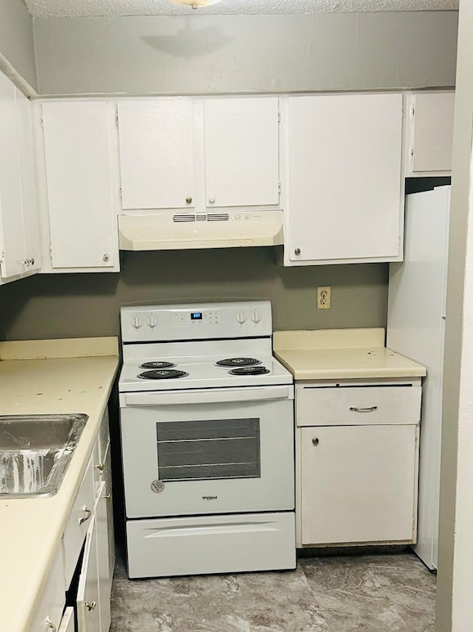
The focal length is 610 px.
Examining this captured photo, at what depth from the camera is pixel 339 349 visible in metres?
3.30

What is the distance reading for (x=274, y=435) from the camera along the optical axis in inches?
108

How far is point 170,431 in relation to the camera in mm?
2701

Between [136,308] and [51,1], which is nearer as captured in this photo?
[51,1]

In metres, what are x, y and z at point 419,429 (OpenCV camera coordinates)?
(0.85, 0.53, 2.83)

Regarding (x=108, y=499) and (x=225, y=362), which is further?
(x=225, y=362)

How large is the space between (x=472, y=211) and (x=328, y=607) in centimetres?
176

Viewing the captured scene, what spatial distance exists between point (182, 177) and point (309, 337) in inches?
43.4

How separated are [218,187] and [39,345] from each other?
1258mm

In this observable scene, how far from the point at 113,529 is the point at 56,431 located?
93cm

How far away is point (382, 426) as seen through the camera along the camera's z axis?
281 centimetres

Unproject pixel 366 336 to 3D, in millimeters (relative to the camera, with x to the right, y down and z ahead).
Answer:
(706, 110, 3323)

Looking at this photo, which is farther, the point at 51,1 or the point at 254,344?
the point at 254,344

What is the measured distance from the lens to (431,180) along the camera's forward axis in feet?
10.4

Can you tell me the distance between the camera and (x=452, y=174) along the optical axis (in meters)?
1.67

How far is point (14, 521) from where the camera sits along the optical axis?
1.32 m

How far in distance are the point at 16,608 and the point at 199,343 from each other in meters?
2.19

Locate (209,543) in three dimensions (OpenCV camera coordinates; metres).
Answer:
(-0.12, 1.03, 2.73)

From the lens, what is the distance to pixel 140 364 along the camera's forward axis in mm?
3067

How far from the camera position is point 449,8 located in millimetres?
2897

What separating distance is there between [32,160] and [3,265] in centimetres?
79
